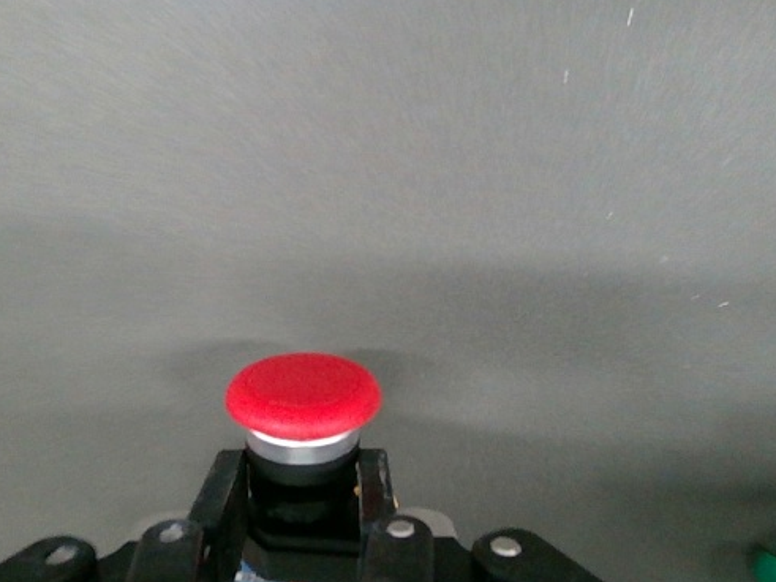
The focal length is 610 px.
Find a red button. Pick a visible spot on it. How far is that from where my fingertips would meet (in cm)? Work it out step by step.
Where the fingertips would meet: pixel (303, 512), depth ≈ 16.4 cm
Red button: pixel (299, 396), depth ≈ 14.3 cm
Ahead = object depth - fingertip depth = 14.3 - 16.4 = -2.1 cm
Right of the fingertips ≈ 0.1 cm
Down from the fingertips ≈ -3.5 cm
Straight-line distance = √(ahead² + right² + down²) = √((-2.1)² + 0.1² + (-3.5)²) = 4.1 cm
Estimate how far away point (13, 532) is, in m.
0.215
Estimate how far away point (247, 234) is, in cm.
19.4
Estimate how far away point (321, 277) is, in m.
0.197
